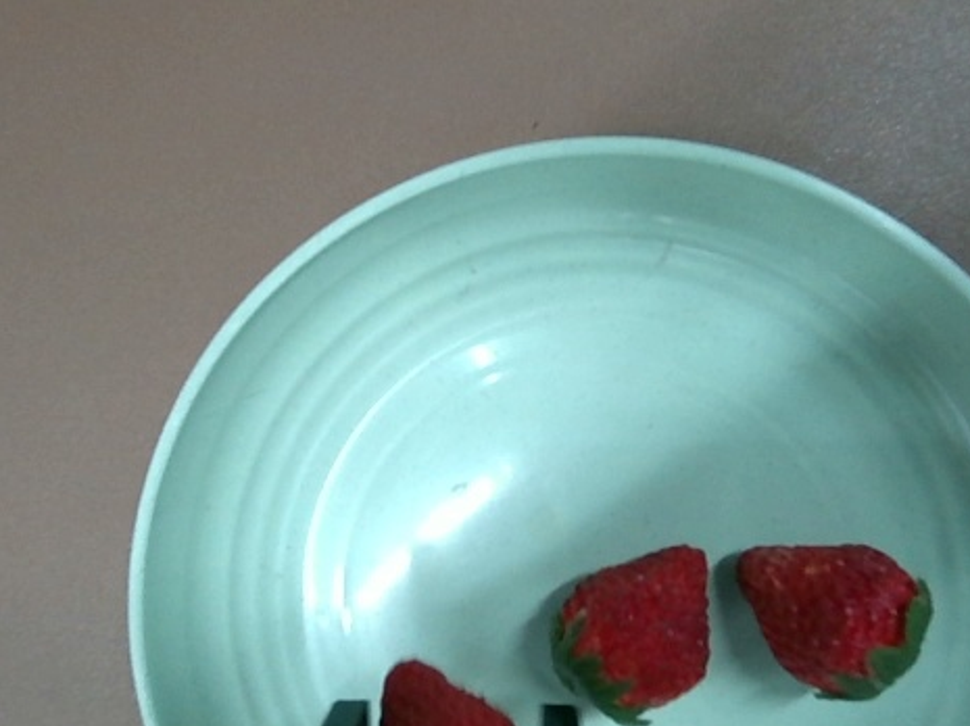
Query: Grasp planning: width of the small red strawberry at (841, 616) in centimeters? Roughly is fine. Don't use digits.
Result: Three centimetres.
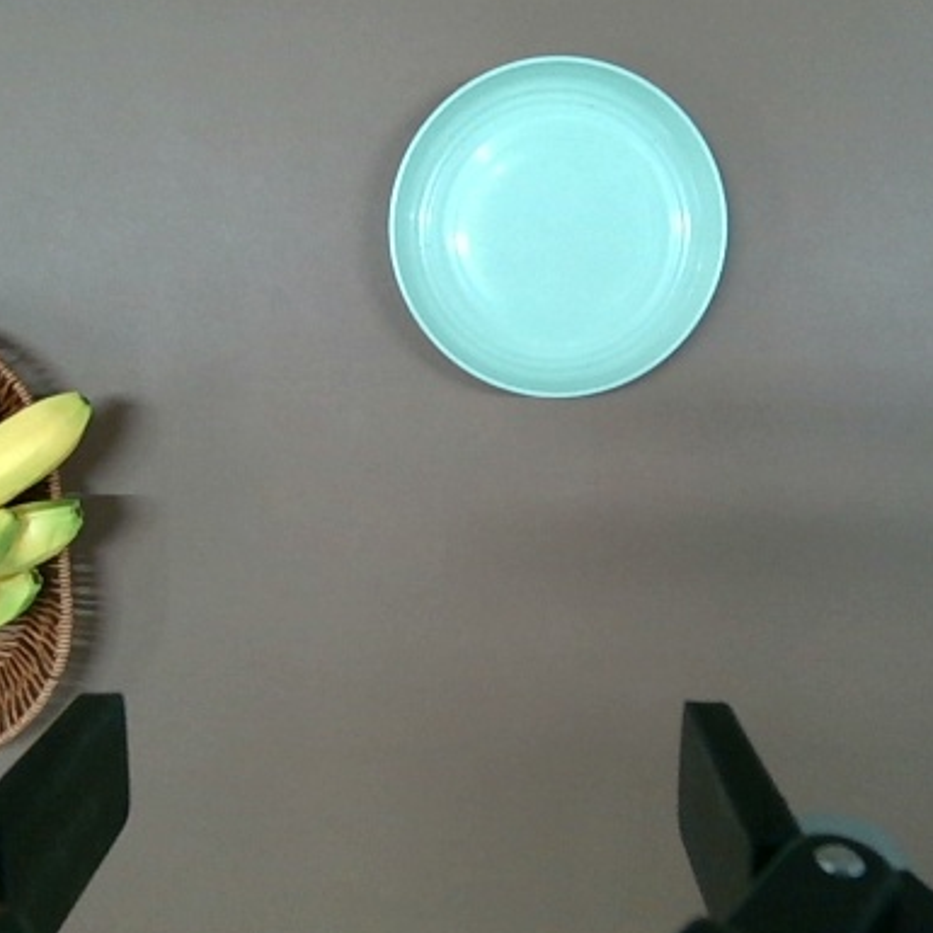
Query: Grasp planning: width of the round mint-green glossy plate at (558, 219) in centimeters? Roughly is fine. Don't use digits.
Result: Twenty centimetres.
